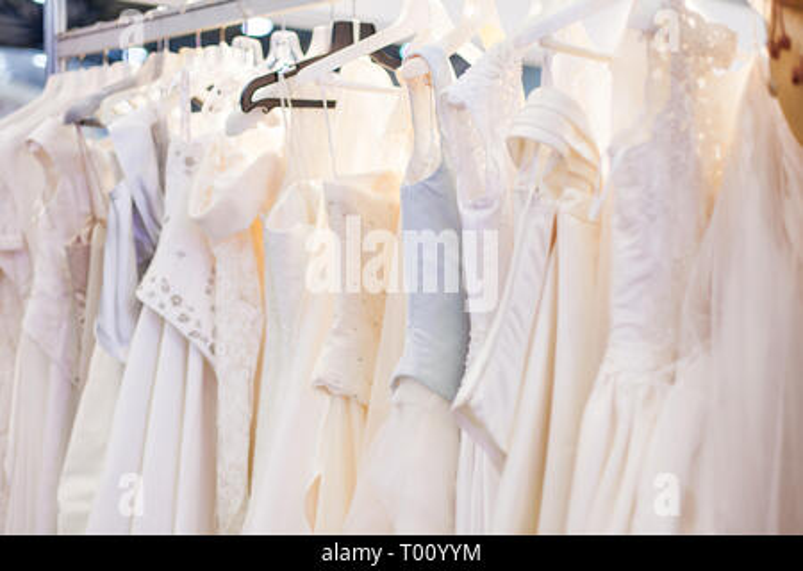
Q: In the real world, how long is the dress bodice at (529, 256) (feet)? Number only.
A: 2.0
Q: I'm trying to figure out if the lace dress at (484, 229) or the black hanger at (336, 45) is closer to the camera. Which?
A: lace dress
